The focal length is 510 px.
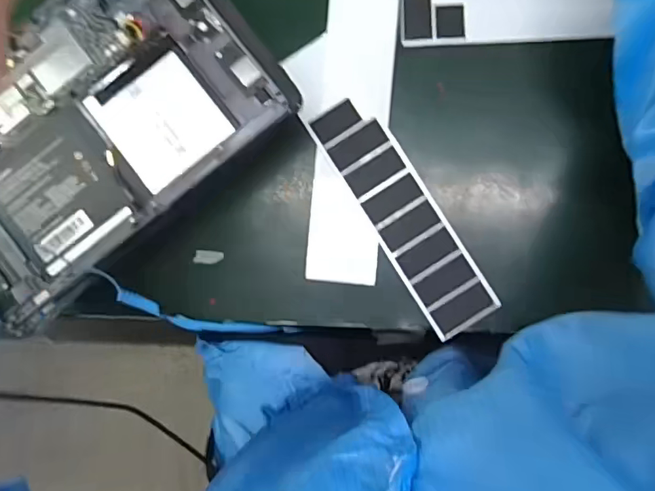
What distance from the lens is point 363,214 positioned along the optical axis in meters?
0.430

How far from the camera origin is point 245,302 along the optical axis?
43.6 cm

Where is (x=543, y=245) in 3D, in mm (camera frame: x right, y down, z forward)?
(179, 0, 423)

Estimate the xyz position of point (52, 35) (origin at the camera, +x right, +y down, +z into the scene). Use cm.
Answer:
(-19.7, -15.0, 36.4)

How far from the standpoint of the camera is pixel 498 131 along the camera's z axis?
0.429 meters

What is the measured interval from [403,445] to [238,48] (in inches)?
10.98

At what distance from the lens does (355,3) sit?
16.98 inches

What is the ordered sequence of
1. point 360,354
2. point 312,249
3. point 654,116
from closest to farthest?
point 654,116 < point 312,249 < point 360,354

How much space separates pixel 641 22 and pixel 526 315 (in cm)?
22.5

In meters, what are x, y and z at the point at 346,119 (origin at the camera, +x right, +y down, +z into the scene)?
(0.016, -0.107, 0.432)

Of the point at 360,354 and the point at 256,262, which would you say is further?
the point at 360,354

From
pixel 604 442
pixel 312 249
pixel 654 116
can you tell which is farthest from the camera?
pixel 312 249

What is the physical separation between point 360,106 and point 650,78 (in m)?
0.209

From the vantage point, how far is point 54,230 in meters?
0.359

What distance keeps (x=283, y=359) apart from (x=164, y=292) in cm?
19.7

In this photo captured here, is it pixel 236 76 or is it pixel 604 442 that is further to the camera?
pixel 236 76

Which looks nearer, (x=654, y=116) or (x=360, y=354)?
(x=654, y=116)

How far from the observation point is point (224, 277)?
438 millimetres

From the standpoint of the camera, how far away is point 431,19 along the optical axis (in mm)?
430

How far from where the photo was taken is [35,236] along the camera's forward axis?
0.360m

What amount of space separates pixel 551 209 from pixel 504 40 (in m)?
0.145

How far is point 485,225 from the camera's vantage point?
0.425 meters

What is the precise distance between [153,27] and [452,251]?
28.6cm
